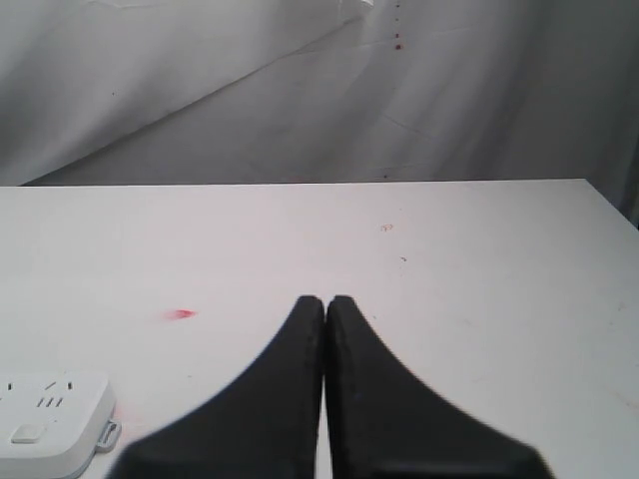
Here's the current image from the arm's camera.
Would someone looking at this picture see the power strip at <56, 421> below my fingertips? Yes.
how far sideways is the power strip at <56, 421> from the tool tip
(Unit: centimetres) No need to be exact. Measured left/right from the fingertips, the power strip at <56, 421> sits 16 centimetres left.
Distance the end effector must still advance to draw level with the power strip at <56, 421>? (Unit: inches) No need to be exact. The axial distance from the jaws to the power strip at <56, 421> is 6 inches.
